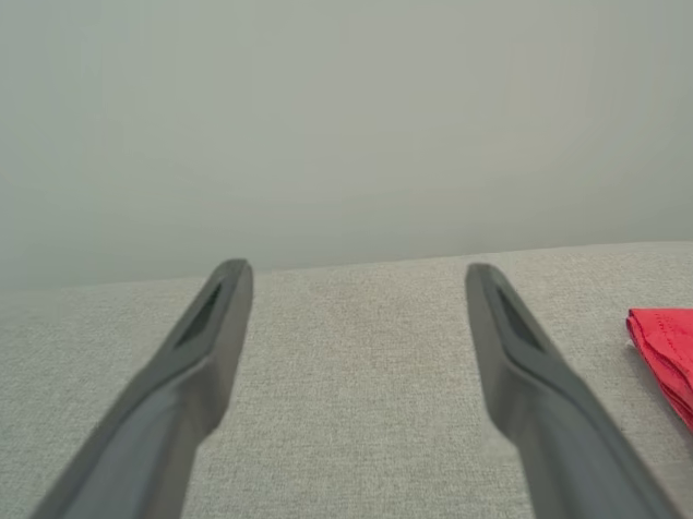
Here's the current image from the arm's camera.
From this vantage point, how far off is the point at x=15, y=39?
approximately 638 mm
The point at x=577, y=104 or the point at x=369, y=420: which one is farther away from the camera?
the point at x=577, y=104
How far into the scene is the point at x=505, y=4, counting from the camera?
approximately 549 mm
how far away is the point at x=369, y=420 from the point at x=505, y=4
approximately 456 mm
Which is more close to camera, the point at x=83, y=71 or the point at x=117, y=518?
the point at x=117, y=518
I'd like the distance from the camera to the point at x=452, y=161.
approximately 639 mm
